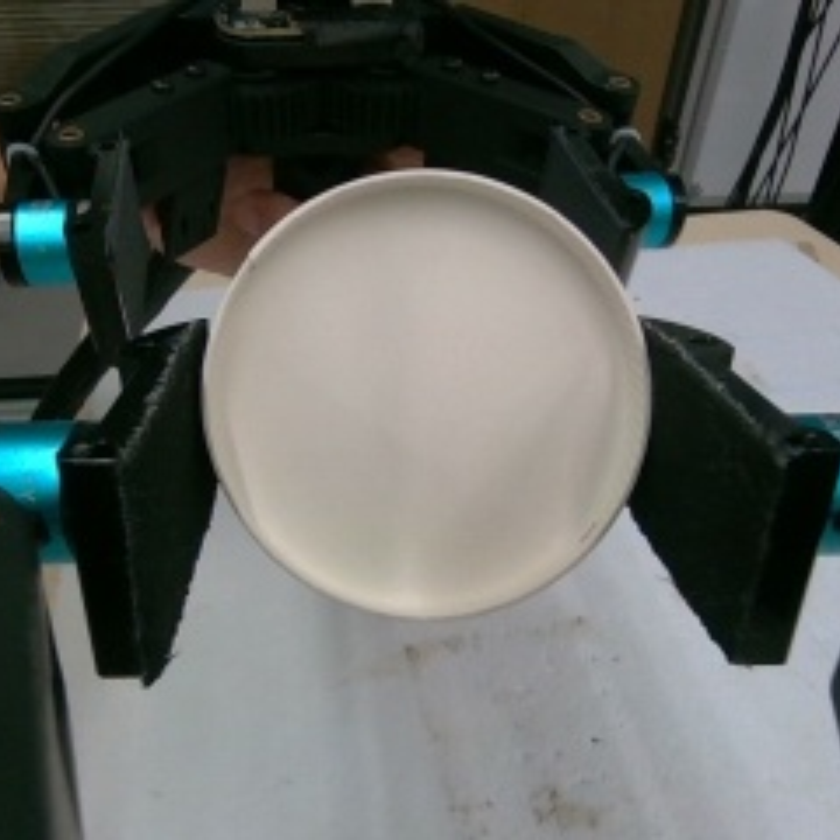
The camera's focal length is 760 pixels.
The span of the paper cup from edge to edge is 5.4 centimeters.
